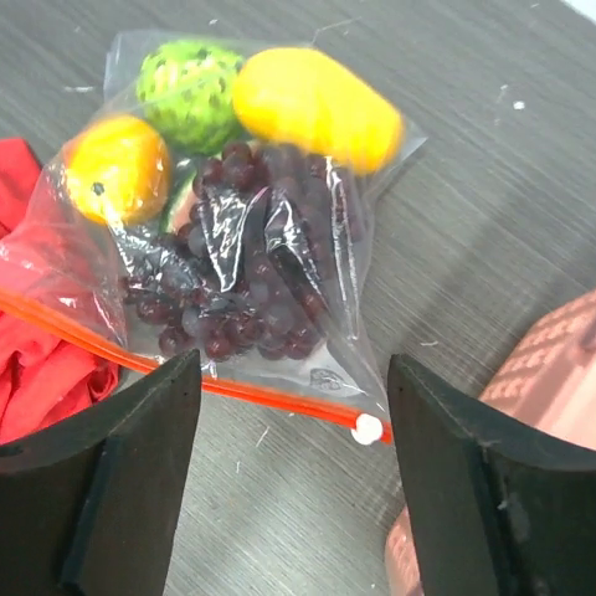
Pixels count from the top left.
[request] Judging by the image, how wide do you think the yellow fruit seen at (117, 164) is, in mm?
[reply] 56
[request] How far is the yellow fruit seen at (117, 164) from me, looking through this camera, in mm?
[reply] 262
